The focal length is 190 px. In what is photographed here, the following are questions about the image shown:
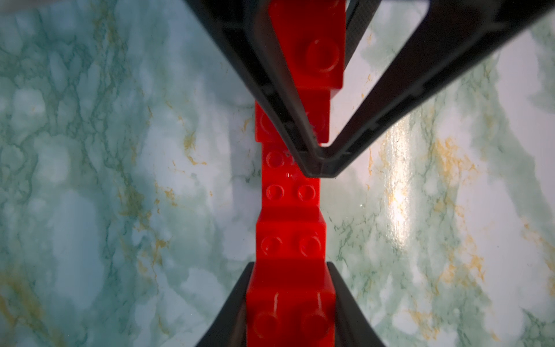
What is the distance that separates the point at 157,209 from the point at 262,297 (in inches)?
4.45

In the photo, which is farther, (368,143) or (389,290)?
(389,290)

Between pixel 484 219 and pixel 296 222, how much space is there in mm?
160

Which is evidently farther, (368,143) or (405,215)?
(405,215)

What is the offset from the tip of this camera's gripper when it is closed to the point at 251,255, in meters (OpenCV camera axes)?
(-0.026, 0.014, 0.050)

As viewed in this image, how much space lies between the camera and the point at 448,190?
144 millimetres

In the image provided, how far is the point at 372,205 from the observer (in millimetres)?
144

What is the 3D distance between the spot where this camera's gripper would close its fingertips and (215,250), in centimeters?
7.3

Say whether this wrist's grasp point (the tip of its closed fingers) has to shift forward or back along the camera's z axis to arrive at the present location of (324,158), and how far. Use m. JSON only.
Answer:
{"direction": "back", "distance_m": 0.020}

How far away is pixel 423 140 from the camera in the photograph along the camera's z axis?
0.140 meters

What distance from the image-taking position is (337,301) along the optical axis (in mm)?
70

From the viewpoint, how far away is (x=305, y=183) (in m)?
0.090

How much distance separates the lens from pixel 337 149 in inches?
2.84

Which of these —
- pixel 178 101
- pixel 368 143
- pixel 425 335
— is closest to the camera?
pixel 368 143

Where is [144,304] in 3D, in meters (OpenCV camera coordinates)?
(-0.108, 0.101, 0.147)

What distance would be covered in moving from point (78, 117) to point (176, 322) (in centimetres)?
15.6

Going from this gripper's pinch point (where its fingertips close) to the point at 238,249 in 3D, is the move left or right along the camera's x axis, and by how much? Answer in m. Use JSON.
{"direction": "left", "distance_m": 0.036}

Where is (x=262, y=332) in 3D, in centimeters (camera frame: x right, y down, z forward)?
(-0.8, 5.3, 6.5)

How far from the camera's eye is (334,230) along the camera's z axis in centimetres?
14.5

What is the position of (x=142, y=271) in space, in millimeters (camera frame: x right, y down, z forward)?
(-108, 76, 145)

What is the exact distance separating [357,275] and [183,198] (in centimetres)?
14.1

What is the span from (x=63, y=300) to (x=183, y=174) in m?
0.129

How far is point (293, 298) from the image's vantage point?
67 mm

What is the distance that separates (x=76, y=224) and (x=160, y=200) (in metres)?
0.064

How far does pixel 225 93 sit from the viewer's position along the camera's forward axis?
133 millimetres

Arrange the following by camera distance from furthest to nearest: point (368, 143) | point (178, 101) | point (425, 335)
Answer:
point (425, 335) → point (178, 101) → point (368, 143)
